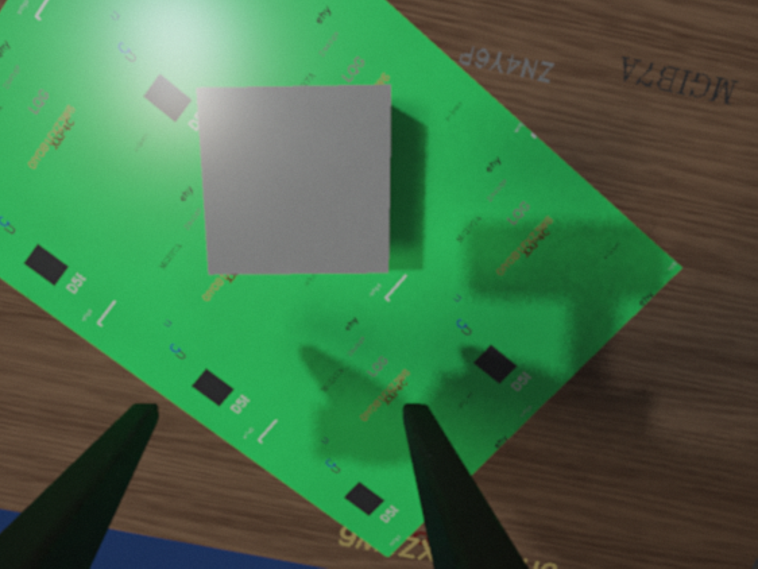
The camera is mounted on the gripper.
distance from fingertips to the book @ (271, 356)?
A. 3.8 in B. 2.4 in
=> A
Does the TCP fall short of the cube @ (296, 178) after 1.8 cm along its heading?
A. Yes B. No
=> A
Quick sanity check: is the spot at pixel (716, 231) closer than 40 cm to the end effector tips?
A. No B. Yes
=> B
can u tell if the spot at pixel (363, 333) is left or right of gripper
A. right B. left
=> A
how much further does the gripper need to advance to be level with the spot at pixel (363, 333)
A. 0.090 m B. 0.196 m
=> A
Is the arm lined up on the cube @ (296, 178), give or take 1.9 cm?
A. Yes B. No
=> B
